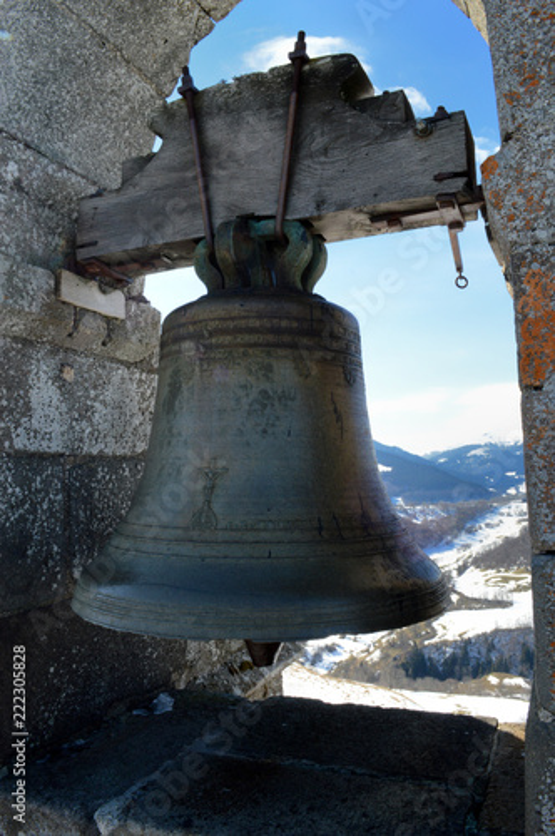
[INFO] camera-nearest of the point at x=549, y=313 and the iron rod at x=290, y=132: point at x=549, y=313
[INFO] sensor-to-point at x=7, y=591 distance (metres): 1.8
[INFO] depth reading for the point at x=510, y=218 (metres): 1.4
